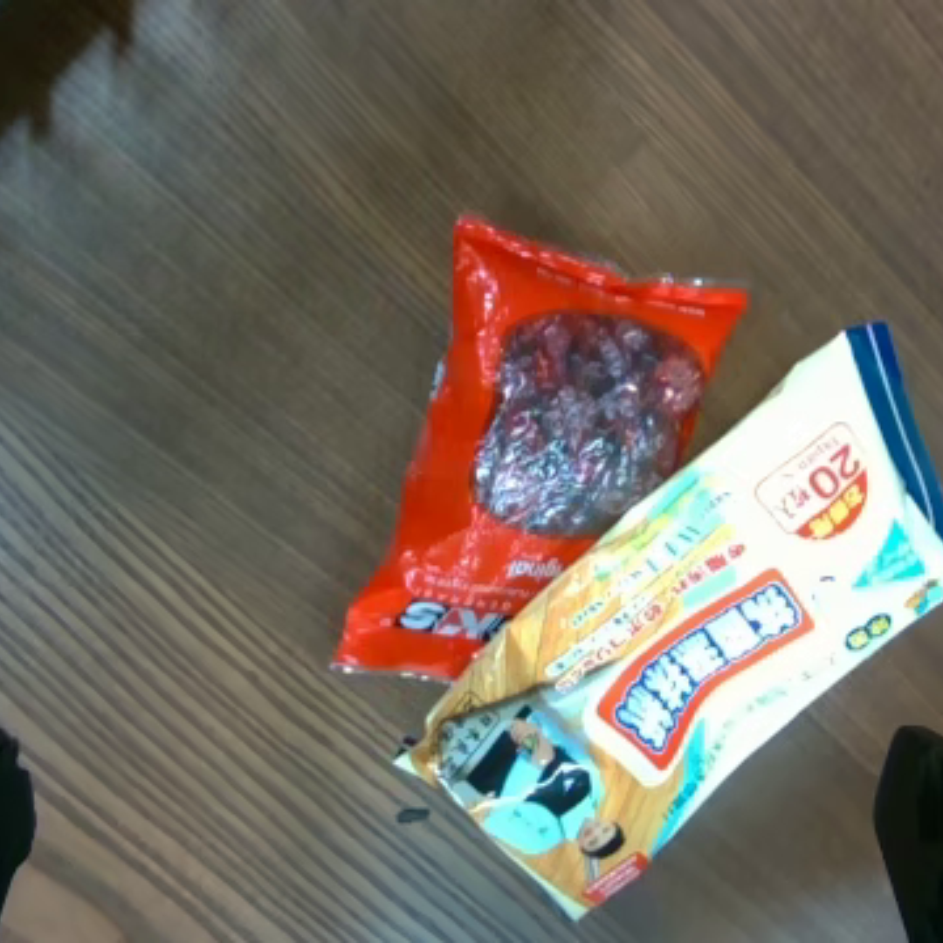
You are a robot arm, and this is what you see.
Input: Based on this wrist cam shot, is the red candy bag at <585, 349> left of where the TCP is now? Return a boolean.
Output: false
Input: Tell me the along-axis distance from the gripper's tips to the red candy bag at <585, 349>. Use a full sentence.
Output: To be level with the red candy bag at <585, 349>, the gripper must still advance 195 millimetres.
